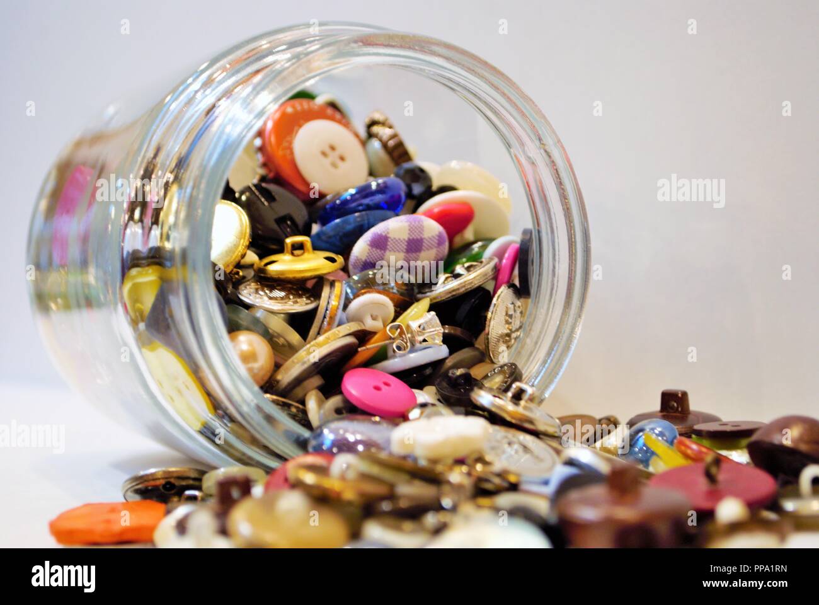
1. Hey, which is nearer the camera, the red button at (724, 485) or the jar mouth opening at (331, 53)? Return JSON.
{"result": "red button"}
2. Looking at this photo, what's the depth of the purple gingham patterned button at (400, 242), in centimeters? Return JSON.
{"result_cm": 26.3}
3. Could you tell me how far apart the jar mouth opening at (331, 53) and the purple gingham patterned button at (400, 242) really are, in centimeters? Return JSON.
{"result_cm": 5.6}
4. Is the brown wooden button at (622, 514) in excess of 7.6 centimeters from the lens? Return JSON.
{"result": true}
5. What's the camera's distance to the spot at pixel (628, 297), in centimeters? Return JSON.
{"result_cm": 32.9}
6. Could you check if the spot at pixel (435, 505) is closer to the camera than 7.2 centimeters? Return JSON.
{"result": false}
